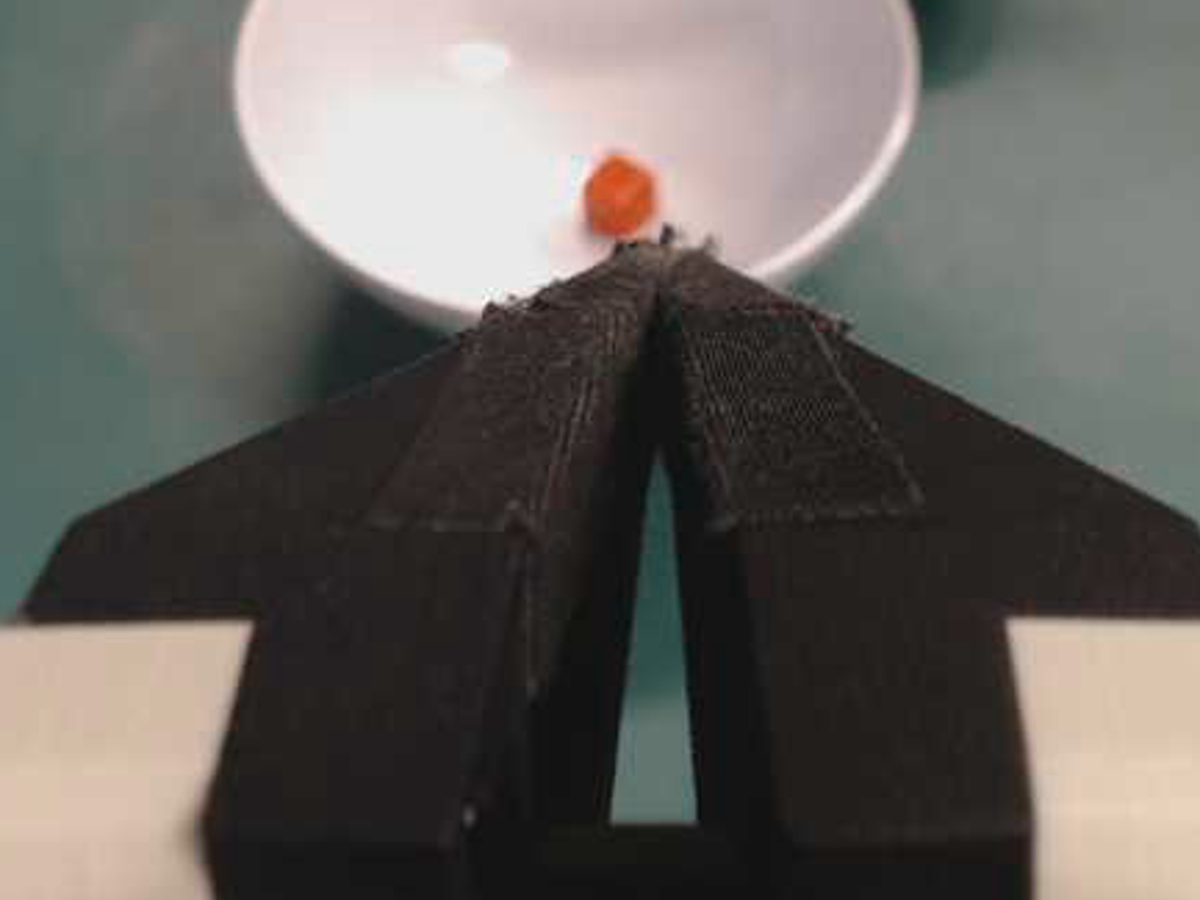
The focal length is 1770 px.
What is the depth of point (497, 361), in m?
0.10
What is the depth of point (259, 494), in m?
0.08
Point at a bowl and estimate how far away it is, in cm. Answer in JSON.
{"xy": [436, 26], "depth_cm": 27.2}
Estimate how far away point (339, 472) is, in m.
0.08
